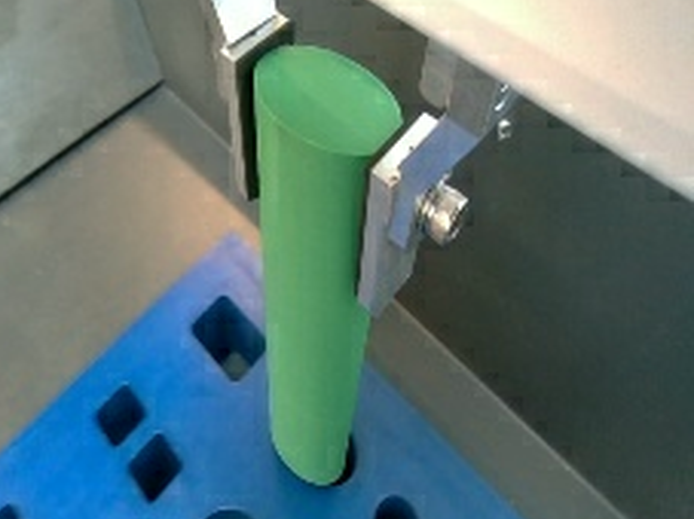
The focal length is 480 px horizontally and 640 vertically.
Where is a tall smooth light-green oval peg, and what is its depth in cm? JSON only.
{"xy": [322, 117], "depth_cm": 11.4}
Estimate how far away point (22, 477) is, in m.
0.25
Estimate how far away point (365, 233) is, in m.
0.12
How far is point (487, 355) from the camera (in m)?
0.31
